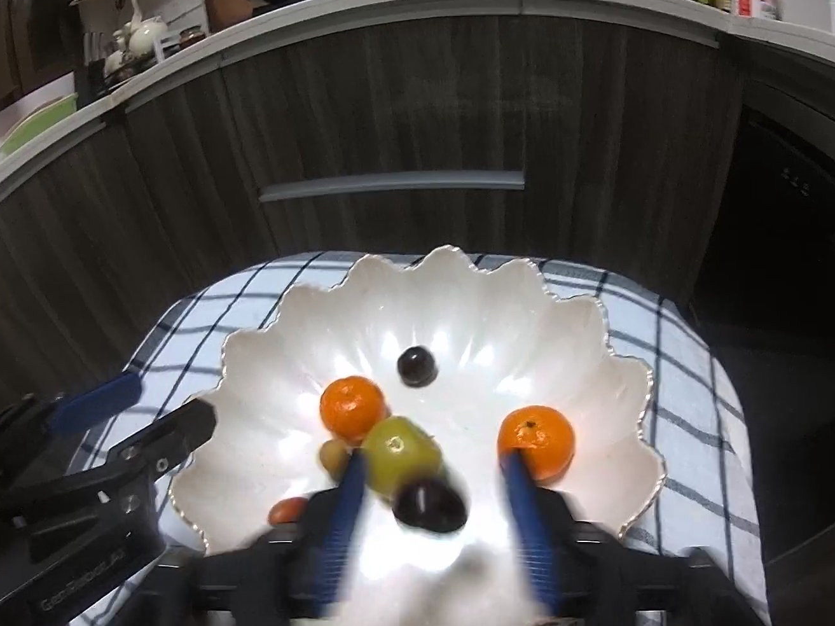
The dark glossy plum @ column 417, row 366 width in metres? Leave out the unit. 0.028
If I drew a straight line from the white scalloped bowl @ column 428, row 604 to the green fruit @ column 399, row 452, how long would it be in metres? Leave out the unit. 0.086
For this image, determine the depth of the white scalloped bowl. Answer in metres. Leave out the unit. 0.178
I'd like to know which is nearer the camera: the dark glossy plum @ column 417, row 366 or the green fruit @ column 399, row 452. green fruit
